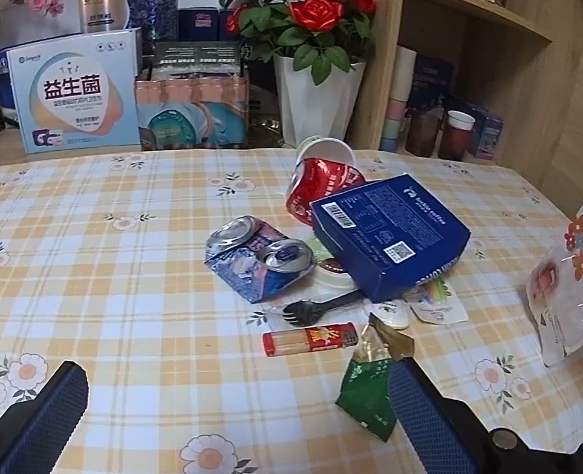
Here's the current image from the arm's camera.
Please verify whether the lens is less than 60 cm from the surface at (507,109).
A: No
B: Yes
A
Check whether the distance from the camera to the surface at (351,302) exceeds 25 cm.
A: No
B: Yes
B
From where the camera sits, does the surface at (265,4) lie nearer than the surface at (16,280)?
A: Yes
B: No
B
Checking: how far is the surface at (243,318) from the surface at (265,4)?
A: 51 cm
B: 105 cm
A
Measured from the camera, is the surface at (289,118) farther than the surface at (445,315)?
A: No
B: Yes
B
